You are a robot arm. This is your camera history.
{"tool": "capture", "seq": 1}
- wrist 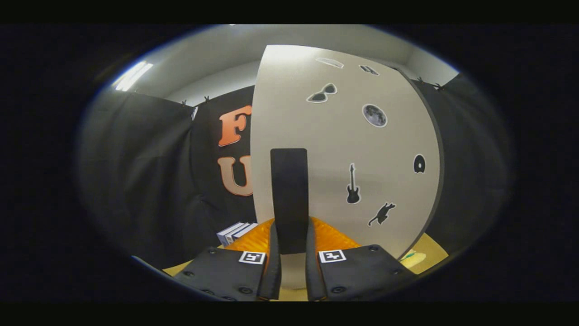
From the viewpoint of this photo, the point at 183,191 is 34.0 in away.
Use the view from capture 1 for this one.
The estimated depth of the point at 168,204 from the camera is 29.2 in.
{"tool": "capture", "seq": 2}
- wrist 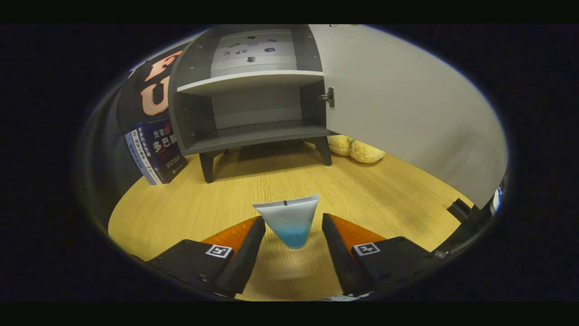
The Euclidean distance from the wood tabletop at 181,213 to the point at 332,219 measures 12.2 in.
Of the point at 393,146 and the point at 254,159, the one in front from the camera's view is the point at 393,146.
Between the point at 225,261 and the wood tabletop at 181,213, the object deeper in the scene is the wood tabletop at 181,213.
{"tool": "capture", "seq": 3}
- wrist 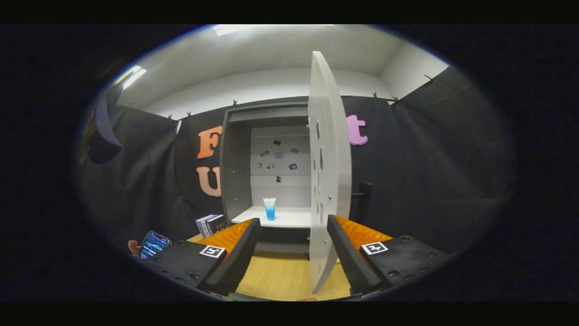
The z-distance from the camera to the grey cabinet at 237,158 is 27.9 in.
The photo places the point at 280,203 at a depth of 33.3 in.
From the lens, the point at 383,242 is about 3.0 in away.
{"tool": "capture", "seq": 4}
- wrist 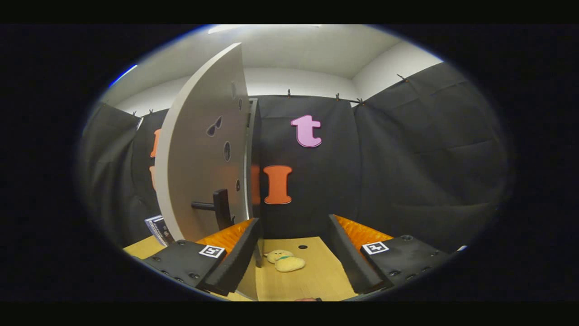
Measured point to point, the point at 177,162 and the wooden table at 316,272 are 31.5 in apart.
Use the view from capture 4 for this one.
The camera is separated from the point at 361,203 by 39.4 in.
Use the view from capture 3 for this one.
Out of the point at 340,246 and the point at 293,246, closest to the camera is the point at 340,246.
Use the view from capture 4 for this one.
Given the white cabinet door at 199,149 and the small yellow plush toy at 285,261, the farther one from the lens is the small yellow plush toy.
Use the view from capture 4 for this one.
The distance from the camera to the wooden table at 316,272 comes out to 22.5 in.
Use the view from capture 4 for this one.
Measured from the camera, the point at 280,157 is 38.4 in away.
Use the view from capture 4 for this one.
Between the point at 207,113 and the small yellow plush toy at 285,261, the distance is 30.9 in.
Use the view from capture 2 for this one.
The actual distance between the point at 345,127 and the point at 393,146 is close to 5.1 in.
